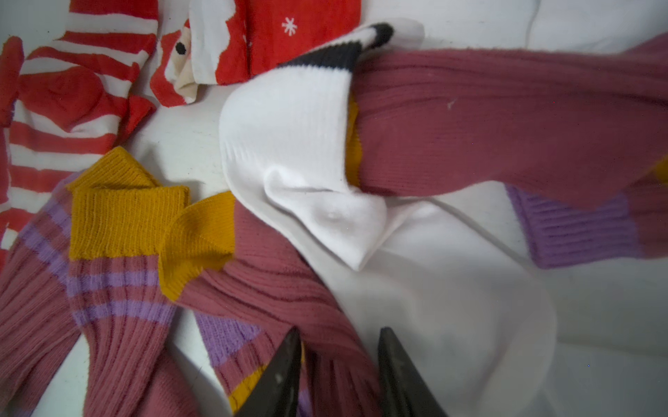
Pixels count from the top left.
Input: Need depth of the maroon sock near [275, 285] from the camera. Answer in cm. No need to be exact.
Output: About 9 centimeters
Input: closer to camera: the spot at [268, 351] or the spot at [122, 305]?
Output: The spot at [268, 351]
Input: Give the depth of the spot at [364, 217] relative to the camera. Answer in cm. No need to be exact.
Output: About 11 centimeters
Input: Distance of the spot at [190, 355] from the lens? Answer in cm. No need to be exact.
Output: About 14 centimeters
